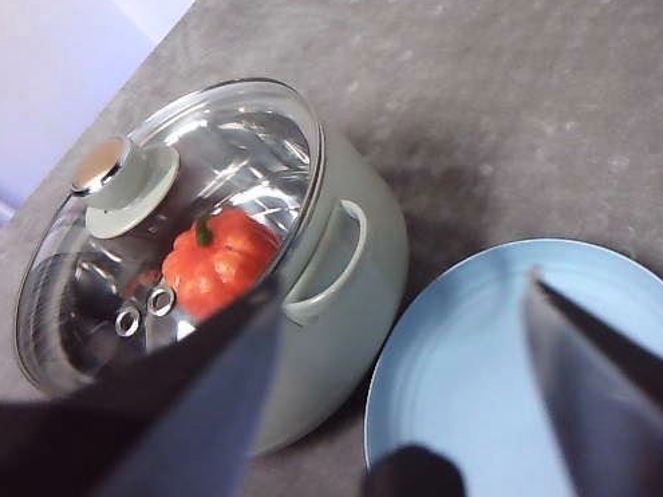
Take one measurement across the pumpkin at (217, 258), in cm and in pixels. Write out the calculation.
Real size ≈ 7.1 cm
Endpoints: (174, 290), (263, 226)
Apparent size = sqrt((263 - 174)^2 + (290 - 226)^2) = 110 px
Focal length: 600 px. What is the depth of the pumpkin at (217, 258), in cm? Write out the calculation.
Depth = focal length * real size / apparent size = 600 * 7.1 / 110 = 38.7 cm
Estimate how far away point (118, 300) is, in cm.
45.2
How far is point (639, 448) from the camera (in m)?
0.08
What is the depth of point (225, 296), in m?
0.39
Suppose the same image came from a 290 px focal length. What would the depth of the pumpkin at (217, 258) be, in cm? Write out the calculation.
Depth = focal length * real size / apparent size = 290 * 7.1 / 110 = 18.7 cm
